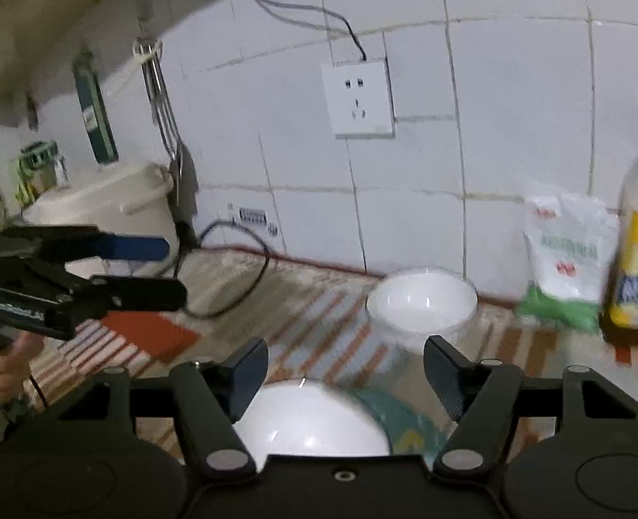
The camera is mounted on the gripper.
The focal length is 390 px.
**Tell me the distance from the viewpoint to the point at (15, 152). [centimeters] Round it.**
Approx. 134 cm.

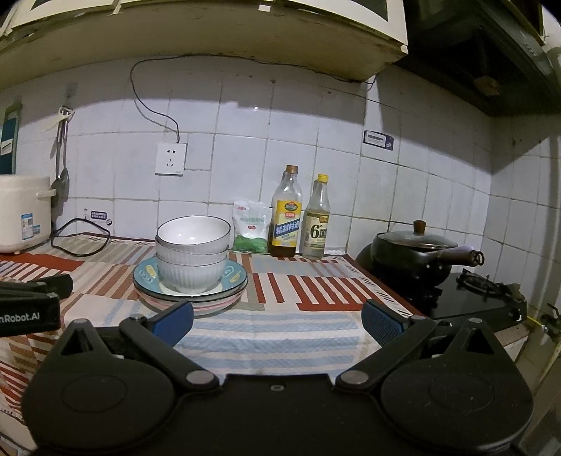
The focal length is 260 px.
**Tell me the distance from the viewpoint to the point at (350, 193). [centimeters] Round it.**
Approx. 80 cm.

